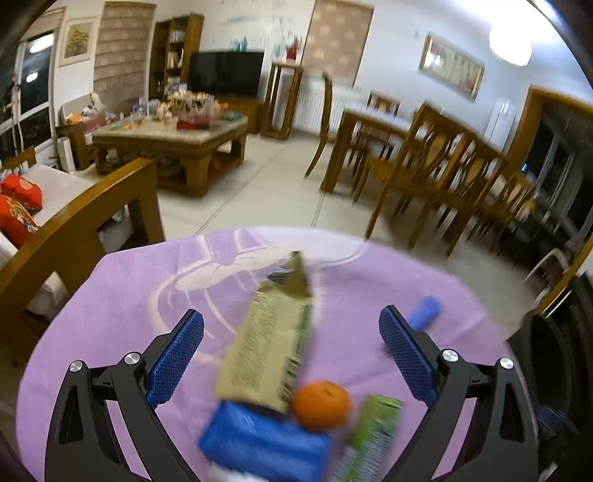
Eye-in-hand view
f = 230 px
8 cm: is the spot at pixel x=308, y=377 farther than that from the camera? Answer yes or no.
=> yes
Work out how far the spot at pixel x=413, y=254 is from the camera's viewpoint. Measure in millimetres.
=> 1647 mm.
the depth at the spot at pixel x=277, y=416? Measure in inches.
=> Its depth is about 5.0 in.
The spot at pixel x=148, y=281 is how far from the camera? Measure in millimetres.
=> I'd say 186 mm.
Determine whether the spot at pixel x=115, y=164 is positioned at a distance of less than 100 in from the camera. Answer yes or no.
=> yes
